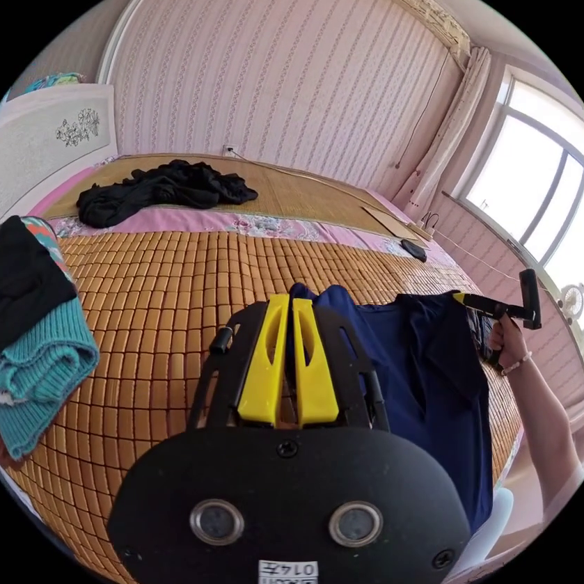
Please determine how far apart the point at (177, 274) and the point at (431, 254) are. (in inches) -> about 56 in
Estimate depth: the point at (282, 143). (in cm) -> about 142 cm
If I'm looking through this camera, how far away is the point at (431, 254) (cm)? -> about 111 cm
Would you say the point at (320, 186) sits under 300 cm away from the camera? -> yes
